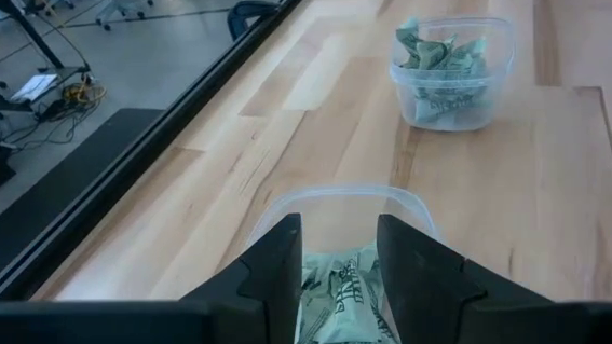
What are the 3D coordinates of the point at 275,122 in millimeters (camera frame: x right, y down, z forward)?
(-29, -47, 333)

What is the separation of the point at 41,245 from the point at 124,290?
8.7cm

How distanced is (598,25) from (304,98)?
27.9 centimetres

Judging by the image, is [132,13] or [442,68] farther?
[132,13]

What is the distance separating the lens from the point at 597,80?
266mm

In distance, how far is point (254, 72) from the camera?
0.414 m

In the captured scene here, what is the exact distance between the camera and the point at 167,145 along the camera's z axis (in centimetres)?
34.8

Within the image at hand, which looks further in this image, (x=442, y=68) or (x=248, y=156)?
(x=248, y=156)

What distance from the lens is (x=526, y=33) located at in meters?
0.333

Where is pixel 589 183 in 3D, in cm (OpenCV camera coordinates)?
(17.2, 0.7, 20.8)

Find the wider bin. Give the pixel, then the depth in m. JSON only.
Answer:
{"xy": [340, 214], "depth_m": 0.239}

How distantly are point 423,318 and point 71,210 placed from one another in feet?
1.006

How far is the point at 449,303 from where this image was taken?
0.062 m

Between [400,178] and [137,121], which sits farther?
[137,121]

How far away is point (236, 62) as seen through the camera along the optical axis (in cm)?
42.8

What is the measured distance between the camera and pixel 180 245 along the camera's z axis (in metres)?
0.256

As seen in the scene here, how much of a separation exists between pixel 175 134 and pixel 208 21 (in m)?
3.100

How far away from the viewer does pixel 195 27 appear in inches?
119.97
